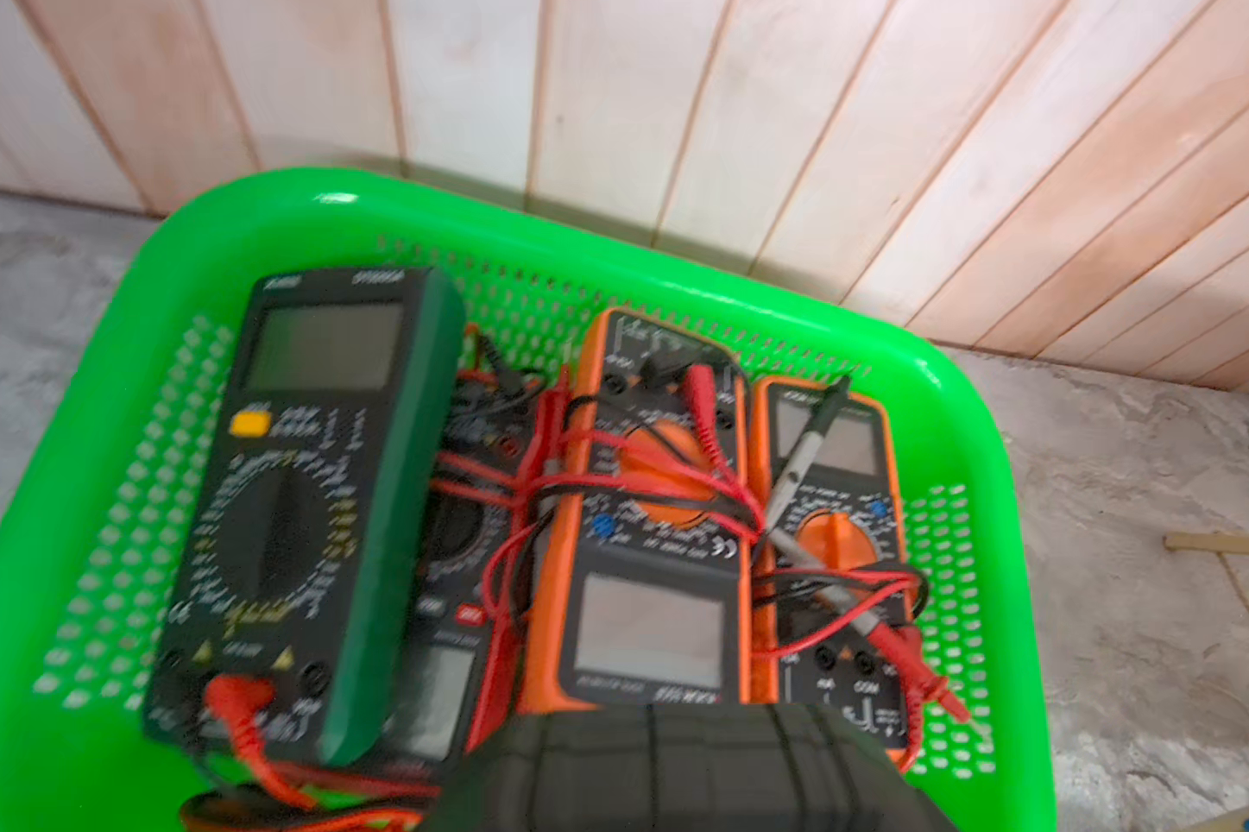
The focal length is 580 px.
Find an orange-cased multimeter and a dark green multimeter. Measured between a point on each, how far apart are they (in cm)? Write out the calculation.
Orange-cased multimeter: pixel (637, 635), depth ≈ 20.6 cm
Dark green multimeter: pixel (298, 564), depth ≈ 19.1 cm
Difference in the image plane ≈ 11.3 cm
Depth difference = 20.6 - 19.1 = 1.5 cm
Total distance = √(difference in the image plane² + depth difference²) = √(11.3² + 1.5²) = 11.4 cm
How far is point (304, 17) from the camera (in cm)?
24.3
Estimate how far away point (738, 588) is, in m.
0.229
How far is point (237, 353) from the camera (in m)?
0.221
